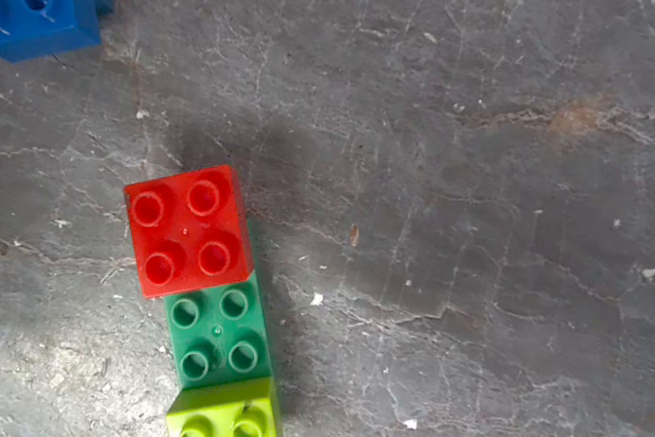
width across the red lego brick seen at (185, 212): 33 mm.
